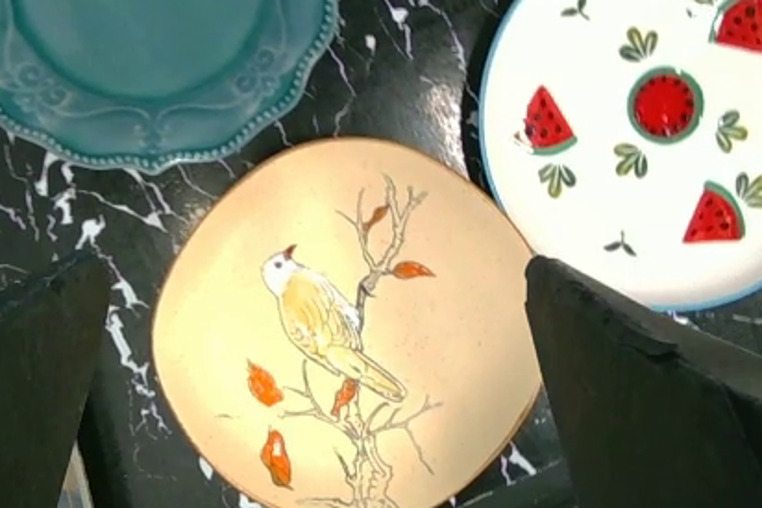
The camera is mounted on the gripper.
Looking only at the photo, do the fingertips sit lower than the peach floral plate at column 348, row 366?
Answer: No.
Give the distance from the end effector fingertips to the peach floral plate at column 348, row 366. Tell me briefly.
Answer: 255 mm, roughly.
